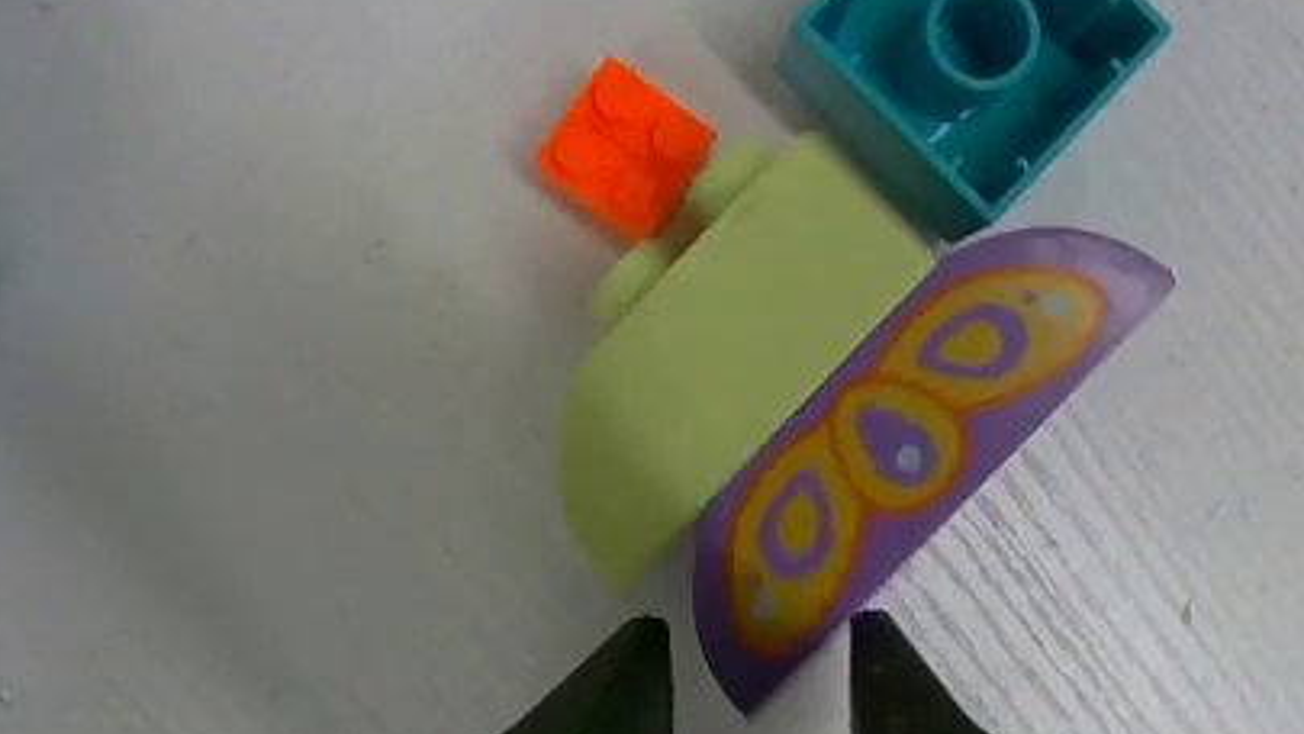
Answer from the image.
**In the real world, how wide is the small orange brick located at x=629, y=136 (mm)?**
16 millimeters

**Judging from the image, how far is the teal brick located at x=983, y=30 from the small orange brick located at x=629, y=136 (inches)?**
1.8 inches

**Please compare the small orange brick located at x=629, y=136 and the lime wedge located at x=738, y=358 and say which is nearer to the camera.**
The lime wedge

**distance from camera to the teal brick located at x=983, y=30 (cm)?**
15.3 centimeters

